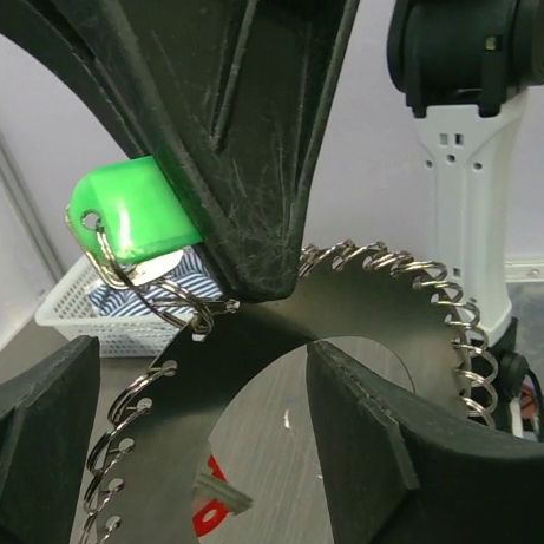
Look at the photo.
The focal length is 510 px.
gripper lateral delta to the green key: left: 0.6 inches
